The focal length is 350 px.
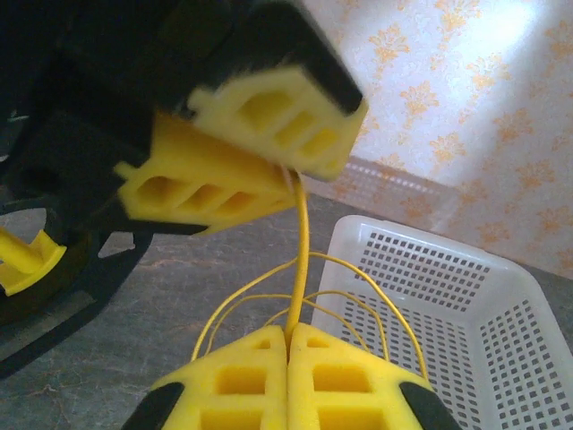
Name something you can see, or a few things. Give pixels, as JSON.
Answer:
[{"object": "cables", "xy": [303, 237]}]

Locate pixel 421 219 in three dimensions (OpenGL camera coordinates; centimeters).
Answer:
(24.5, -1.5, -65.4)

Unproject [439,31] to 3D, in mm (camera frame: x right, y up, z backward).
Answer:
(205, 248, -477)

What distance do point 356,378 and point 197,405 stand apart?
1.27 inches

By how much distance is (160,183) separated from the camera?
0.266 feet

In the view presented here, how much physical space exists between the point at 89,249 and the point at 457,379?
1.459ft

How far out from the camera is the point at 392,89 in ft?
1.76

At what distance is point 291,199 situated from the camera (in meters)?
0.11

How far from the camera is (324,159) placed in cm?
9.5

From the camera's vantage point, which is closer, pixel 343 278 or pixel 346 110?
pixel 346 110

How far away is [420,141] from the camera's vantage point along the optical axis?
0.57 meters

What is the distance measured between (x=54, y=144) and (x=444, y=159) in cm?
60.1

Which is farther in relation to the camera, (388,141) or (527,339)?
(388,141)

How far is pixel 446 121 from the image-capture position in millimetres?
542

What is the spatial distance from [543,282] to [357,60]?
1.641 feet

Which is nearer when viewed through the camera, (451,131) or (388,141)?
(451,131)

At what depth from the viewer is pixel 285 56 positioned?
0.06m

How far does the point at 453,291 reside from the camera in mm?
484
